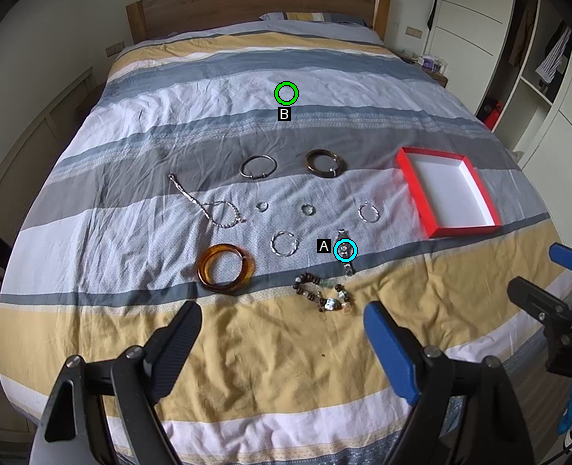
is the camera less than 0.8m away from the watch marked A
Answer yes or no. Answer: yes
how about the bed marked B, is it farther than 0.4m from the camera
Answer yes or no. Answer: yes
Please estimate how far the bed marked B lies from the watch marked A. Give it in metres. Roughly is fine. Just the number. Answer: 0.52
